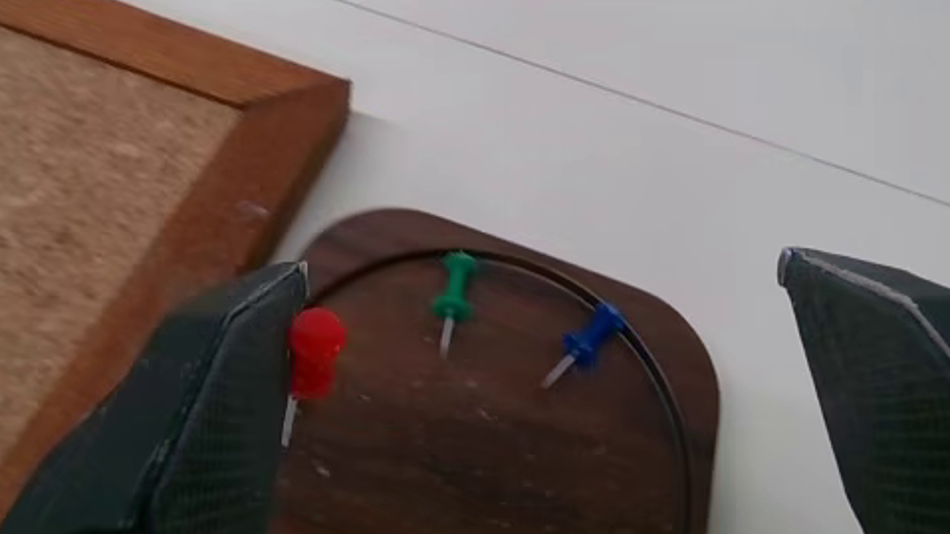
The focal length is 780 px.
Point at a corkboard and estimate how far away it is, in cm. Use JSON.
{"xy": [26, 161], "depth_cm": 15.8}
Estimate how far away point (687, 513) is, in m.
0.142
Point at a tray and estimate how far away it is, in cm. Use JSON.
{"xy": [502, 519], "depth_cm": 13.6}
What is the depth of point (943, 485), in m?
0.069
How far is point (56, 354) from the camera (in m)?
0.135
